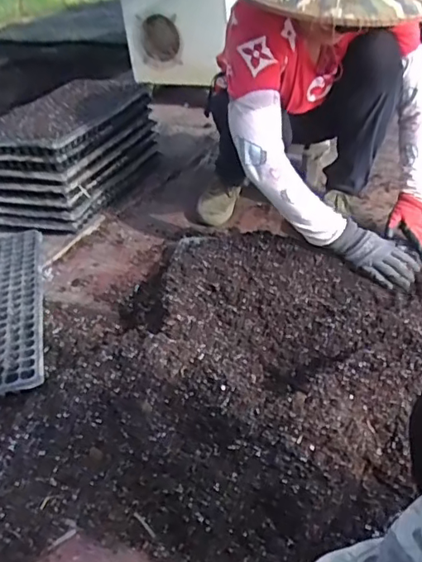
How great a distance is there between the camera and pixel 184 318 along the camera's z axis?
938mm

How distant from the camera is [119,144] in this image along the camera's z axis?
4.910 feet

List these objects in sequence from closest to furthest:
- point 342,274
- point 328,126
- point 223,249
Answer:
point 342,274 → point 223,249 → point 328,126

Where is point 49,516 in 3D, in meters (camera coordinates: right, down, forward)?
(-0.222, 0.324, 0.751)

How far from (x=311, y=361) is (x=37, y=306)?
1.800ft

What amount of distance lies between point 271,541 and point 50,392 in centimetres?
42.7

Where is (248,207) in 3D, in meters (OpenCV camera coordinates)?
(0.100, -0.194, 1.423)

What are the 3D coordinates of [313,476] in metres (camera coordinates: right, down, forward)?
(0.136, 0.261, 0.720)

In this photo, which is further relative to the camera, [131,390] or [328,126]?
[328,126]

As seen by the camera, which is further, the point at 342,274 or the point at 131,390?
the point at 342,274

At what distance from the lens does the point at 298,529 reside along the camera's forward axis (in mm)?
686

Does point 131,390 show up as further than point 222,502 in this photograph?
Yes

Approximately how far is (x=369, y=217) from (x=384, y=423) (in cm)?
70.8

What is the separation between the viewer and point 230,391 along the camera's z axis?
2.550 ft

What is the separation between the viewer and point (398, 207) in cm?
117.9

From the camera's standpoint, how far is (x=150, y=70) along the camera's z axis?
2281mm

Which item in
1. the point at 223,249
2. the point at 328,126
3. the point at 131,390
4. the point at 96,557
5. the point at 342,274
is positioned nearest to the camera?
the point at 96,557

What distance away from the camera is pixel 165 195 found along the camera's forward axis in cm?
157.2

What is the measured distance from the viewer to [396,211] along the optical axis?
117.1cm

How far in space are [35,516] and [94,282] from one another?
1.778ft

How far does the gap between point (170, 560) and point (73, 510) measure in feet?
0.523

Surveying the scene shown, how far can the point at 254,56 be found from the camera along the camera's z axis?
1009 millimetres

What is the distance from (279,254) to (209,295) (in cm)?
18.9
